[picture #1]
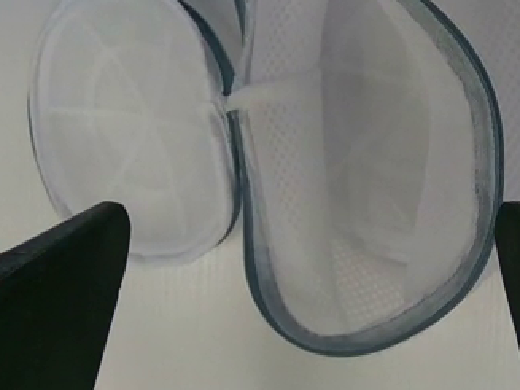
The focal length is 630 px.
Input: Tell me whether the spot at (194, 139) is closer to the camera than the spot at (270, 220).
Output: No
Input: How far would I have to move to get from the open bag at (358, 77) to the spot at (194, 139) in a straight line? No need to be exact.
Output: About 10 cm
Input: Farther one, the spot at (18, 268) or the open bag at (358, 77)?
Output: The open bag at (358, 77)
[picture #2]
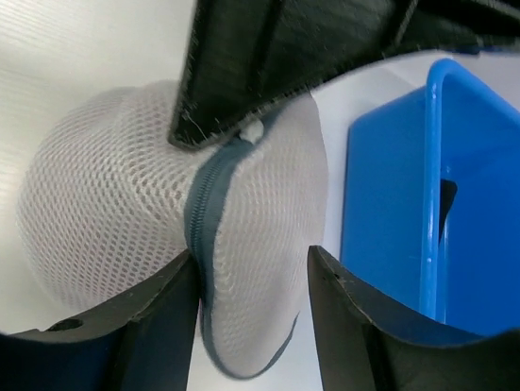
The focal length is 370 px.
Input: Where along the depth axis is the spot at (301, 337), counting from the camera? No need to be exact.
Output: About 39 cm
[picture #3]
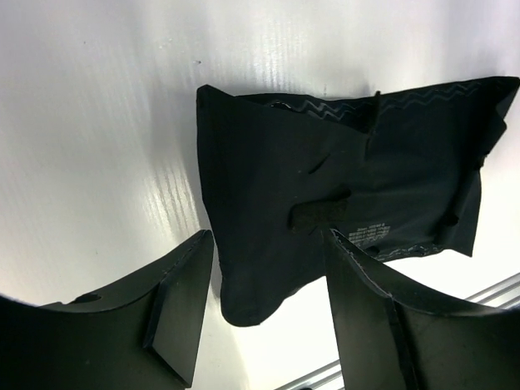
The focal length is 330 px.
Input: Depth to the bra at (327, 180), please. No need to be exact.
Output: About 22 cm
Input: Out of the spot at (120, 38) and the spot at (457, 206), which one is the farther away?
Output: The spot at (457, 206)
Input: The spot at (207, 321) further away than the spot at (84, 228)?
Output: Yes
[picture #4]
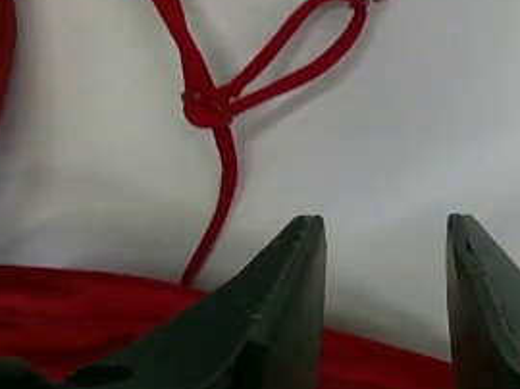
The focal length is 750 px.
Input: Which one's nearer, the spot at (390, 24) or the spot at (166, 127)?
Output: The spot at (390, 24)
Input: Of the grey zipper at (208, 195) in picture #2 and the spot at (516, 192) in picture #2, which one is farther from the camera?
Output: The spot at (516, 192) in picture #2
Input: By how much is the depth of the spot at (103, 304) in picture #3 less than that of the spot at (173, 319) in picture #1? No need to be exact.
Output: 32 cm
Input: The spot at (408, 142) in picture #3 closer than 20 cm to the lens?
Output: No
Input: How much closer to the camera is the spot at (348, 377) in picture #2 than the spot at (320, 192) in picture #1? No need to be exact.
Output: 19 cm
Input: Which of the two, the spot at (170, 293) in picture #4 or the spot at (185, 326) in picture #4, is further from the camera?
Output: The spot at (170, 293) in picture #4
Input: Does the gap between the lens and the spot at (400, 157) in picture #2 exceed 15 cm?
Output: Yes
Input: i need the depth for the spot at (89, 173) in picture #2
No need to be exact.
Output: About 15 cm
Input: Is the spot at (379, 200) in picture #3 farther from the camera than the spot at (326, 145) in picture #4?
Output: Yes
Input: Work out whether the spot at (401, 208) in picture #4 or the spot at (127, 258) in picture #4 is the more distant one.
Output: The spot at (127, 258) in picture #4
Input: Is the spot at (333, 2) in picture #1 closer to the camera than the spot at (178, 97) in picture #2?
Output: No
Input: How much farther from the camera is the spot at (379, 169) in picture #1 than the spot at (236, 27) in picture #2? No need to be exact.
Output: 19 cm
